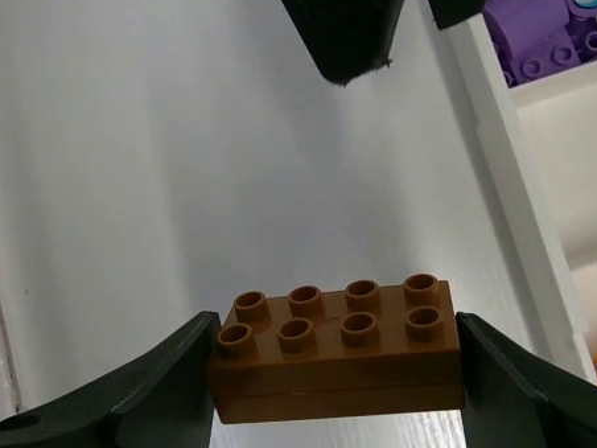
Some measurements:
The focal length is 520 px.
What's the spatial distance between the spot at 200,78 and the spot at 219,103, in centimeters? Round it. Around 2 cm
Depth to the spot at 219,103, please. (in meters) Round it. Around 0.29 m
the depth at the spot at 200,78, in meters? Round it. Around 0.29 m
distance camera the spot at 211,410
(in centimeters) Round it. Around 14 cm
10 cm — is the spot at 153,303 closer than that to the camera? No
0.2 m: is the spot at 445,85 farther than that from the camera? Yes
